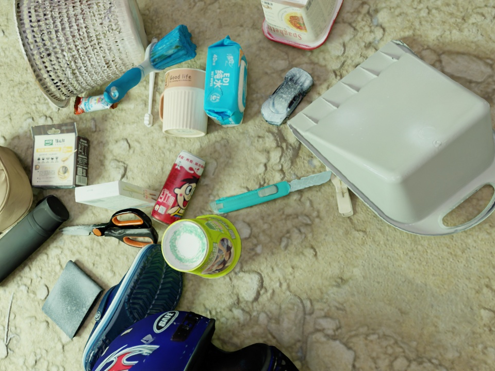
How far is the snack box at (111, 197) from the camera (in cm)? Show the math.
Opposite edges: (75, 199), (158, 192)
Physical size across the view ≈ 14.6 cm
Apparent size = √((158 − 75)² + (199 − 192)²) = 83 px
Focal length ≈ 470 px
Distance = focal length × physical size ÷ apparent size = 470 × 14.6 ÷ 83 = 82.7 cm
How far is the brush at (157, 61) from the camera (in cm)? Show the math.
Opposite edges: (103, 95), (192, 42)
Physical size across the view ≈ 16.9 cm
Apparent size = √((192 − 103)² + (95 − 42)²) = 104 px
Distance = focal length × physical size ÷ apparent size = 470 × 16.9 ÷ 104 = 76.4 cm
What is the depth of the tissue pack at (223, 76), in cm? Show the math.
Opposite edges: (228, 36), (223, 126)
Physical size across the view ≈ 15.5 cm
Apparent size = √((228 − 223)² + (126 − 36)²) = 90 px
Distance = focal length × physical size ÷ apparent size = 470 × 15.5 ÷ 90 = 80.9 cm
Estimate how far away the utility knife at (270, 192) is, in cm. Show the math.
Opposite edges: (211, 208), (330, 177)
Physical size across the view ≈ 20.3 cm
Apparent size = √((330 − 211)² + (208 − 177)²) = 123 px
Distance = focal length × physical size ÷ apparent size = 470 × 20.3 ÷ 123 = 77.6 cm
